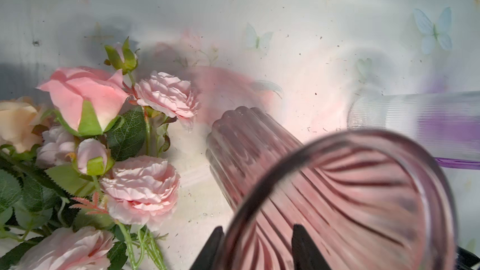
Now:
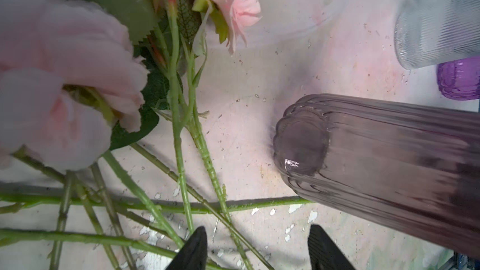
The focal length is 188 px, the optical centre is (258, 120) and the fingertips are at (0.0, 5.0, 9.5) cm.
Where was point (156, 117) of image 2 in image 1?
[125, 256]
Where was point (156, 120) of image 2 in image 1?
[125, 258]
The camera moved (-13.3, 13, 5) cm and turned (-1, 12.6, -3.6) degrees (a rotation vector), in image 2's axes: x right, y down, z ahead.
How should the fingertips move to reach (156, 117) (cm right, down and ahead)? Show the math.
In image 1: (125, 256)
Lens distortion: small, but non-square pixels can throw off triangulation
Depth ~ 12.9 cm
Right of the camera = (x - centre x) * depth / focal length = (156 - 258) * 12.9 / 188 = -7.0 cm
Down from the camera = (y - centre y) * depth / focal length = (117 - 120) * 12.9 / 188 = -0.2 cm
From the fingertips = (right, down, depth) - fingertips = (-7.0, -0.2, 12.9) - (0.0, 5.0, 9.5) = (-7.0, -5.2, 3.4) cm
Between the fingers? no
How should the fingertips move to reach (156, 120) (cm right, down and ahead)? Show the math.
In image 1: (125, 258)
Lens distortion: small, but non-square pixels can throw off triangulation
Depth ~ 12.8 cm
Right of the camera = (x - centre x) * depth / focal length = (156 - 258) * 12.8 / 188 = -6.9 cm
Down from the camera = (y - centre y) * depth / focal length = (120 - 120) * 12.8 / 188 = 0.0 cm
From the fingertips = (right, down, depth) - fingertips = (-6.9, 0.0, 12.8) - (0.0, 5.0, 9.5) = (-6.9, -5.0, 3.3) cm
Between the fingers? no
